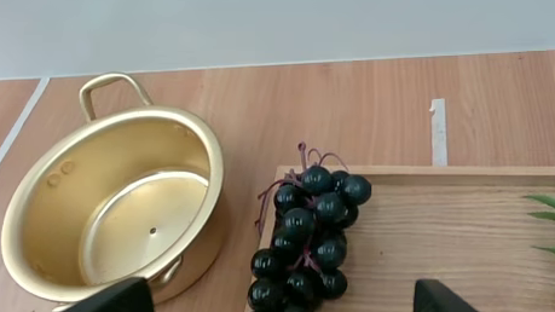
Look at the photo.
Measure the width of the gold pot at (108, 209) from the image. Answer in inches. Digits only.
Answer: 6.3
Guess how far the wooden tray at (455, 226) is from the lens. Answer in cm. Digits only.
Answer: 34.5
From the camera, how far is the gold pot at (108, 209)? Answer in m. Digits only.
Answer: 0.412
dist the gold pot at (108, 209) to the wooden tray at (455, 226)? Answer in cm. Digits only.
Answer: 29.5
